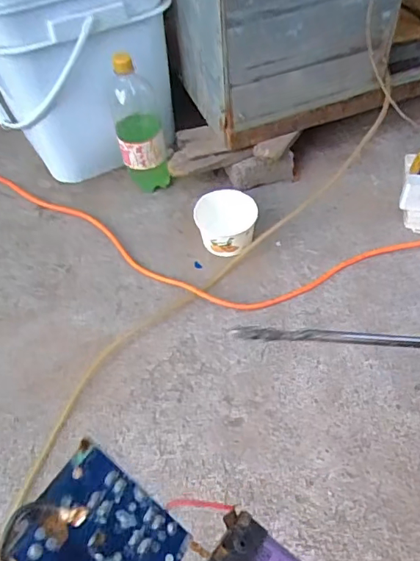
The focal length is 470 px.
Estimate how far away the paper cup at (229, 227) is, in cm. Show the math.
Endpoints: (225, 189), (225, 258)
Actual size ≈ 11.9 cm
Apparent size = 258 - 189 = 69 px
Depth = focal length · actual size / apparent size = 470 · 11.9 / 69 = 81.1 cm
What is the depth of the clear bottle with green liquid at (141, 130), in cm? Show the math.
Endpoints: (122, 52), (153, 191)
Actual size ≈ 25.1 cm
Apparent size = √((153 - 122)² + (191 - 52)²) = 142 px
Depth = focal length · actual size / apparent size = 470 · 25.1 / 142 = 83.1 cm
